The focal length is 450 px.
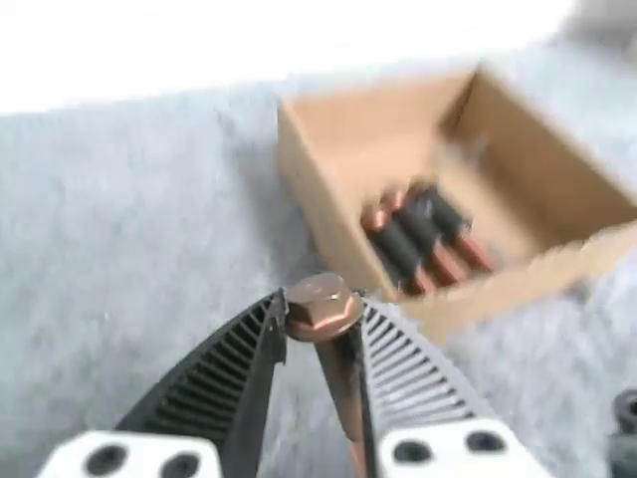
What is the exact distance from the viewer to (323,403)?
20.9 cm

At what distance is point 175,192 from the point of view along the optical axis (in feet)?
0.99

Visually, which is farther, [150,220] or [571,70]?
[571,70]

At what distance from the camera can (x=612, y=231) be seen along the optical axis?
0.24m

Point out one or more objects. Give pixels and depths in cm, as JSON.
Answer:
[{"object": "box", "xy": [328, 190], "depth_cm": 22.5}, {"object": "copper bolt", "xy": [318, 302], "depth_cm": 11.0}]

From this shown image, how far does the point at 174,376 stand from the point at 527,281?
0.18 metres

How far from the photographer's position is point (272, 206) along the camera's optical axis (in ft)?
0.97

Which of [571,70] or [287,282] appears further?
[571,70]

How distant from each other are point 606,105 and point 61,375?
475 mm

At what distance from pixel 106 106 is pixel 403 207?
0.25 metres

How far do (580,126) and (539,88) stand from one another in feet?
0.21

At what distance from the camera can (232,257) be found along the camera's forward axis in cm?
26.6

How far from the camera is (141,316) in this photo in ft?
0.77

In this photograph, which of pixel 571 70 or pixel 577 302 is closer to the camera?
pixel 577 302

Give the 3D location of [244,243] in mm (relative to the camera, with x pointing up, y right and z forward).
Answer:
(-2, -45, 274)

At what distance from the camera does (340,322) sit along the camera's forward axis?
4.26 inches

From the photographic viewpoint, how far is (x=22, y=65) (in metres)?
0.33

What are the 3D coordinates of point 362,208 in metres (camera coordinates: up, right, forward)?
(0.020, 0.029, 0.295)
